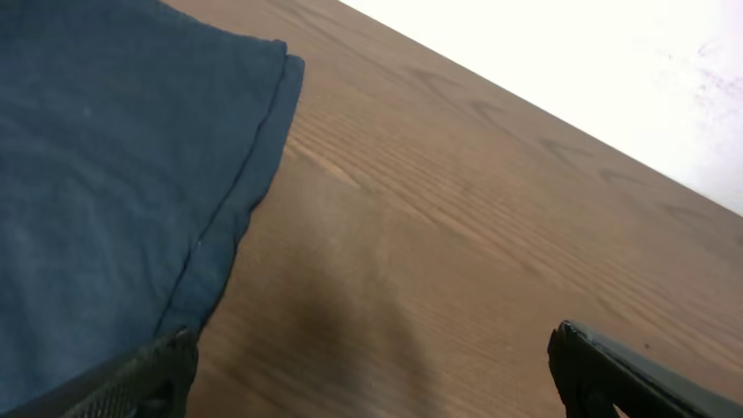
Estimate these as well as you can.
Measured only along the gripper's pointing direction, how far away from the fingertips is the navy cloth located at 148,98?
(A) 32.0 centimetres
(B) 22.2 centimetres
(B)
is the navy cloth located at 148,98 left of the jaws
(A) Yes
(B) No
(A)
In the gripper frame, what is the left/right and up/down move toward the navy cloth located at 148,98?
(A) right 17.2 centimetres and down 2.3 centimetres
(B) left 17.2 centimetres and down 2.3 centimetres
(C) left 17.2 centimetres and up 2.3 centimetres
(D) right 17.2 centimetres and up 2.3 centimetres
(C)
